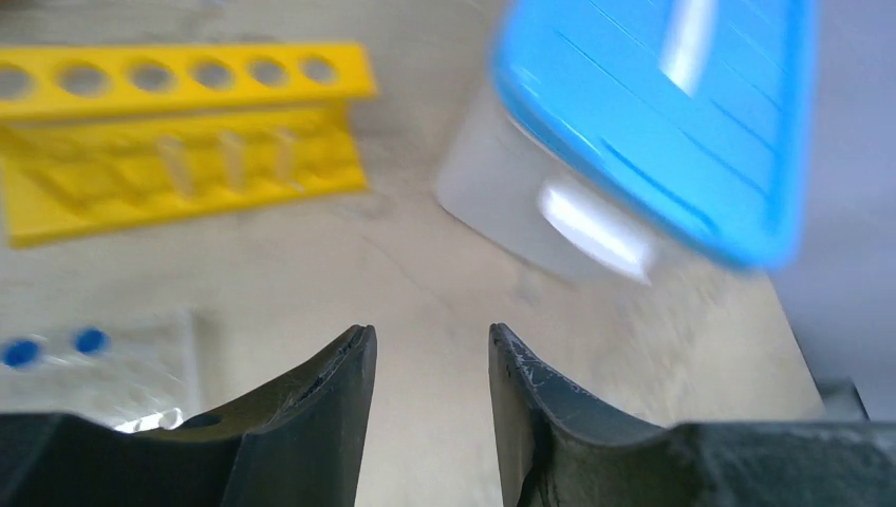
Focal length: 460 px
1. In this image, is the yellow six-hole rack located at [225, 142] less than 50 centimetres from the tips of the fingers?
yep
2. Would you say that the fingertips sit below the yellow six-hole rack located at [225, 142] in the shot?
yep
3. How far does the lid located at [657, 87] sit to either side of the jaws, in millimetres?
134 millimetres to the right
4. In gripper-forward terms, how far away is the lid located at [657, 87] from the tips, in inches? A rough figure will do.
7 inches
